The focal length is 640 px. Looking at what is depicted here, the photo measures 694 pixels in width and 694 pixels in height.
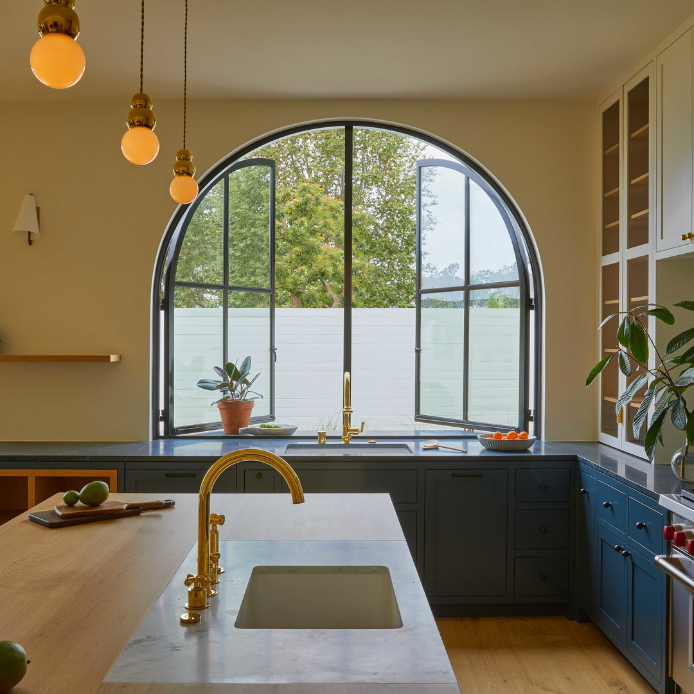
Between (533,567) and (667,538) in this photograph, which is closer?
(667,538)

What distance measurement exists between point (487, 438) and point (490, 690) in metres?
1.28

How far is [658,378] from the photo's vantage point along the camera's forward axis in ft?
9.05

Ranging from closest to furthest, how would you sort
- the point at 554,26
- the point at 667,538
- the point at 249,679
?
the point at 249,679 → the point at 667,538 → the point at 554,26

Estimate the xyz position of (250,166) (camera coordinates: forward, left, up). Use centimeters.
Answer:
(408, 62, 116)

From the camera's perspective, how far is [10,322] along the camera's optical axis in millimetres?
3775

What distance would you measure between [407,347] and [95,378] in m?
2.78

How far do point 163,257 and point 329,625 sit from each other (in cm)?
281

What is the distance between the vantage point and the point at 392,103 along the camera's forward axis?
380 cm

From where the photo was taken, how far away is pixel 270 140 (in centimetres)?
393

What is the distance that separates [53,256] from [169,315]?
0.75m

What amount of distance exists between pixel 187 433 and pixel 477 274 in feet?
6.73

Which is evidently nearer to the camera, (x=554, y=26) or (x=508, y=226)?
(x=554, y=26)

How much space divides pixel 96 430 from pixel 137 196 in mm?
1416

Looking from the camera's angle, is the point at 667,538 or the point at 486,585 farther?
the point at 486,585

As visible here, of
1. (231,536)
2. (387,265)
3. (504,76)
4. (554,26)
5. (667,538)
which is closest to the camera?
(231,536)

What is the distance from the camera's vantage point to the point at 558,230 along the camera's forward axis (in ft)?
12.4

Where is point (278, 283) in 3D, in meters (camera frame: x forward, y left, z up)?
(9.15, 0.98, 0.92)

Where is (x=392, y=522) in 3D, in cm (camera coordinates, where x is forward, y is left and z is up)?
(202, -15, -56)

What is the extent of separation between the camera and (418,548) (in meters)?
3.32

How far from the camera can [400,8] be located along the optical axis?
271 cm

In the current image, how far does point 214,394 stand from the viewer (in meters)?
4.04

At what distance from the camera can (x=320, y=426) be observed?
603cm
